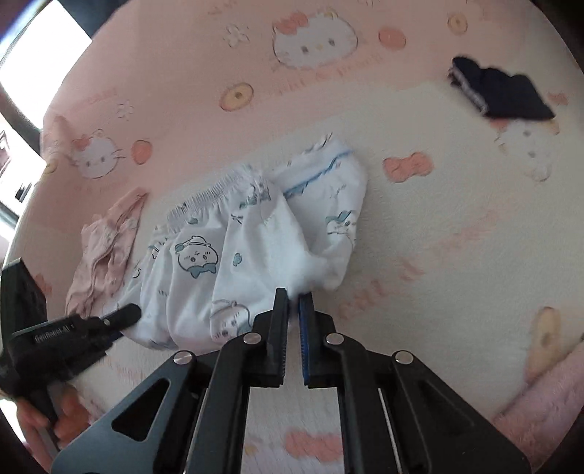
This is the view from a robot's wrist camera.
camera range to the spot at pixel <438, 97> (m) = 0.253
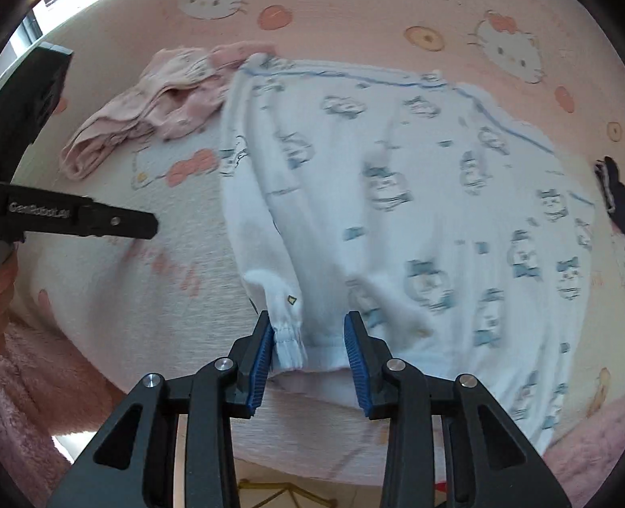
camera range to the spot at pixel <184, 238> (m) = 0.188
